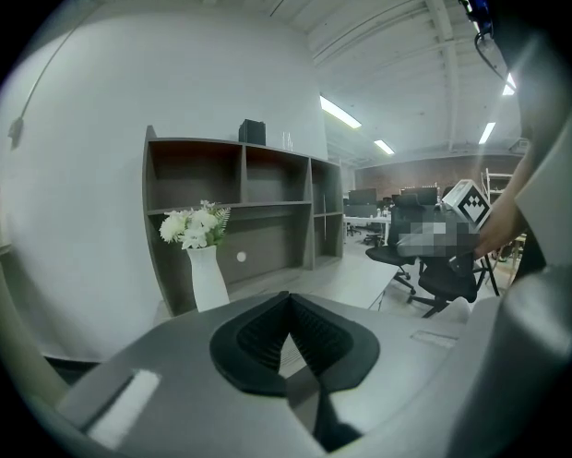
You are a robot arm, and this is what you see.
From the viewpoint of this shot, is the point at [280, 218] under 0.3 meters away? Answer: no
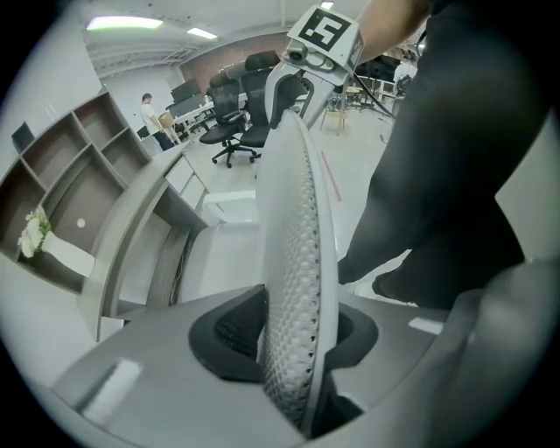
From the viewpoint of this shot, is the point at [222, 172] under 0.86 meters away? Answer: no
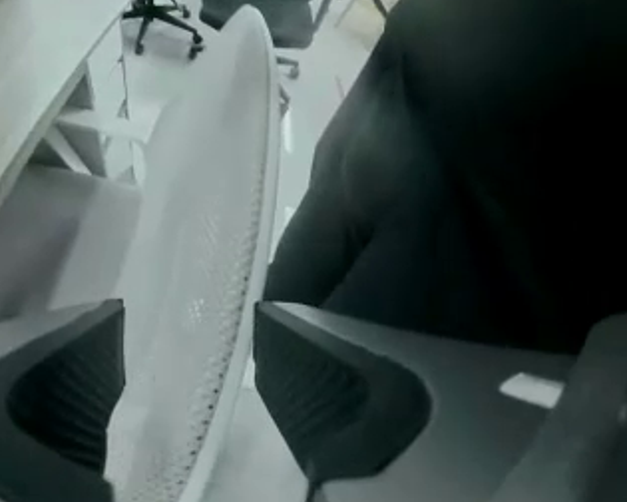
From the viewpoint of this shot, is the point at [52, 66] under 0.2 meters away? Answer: no
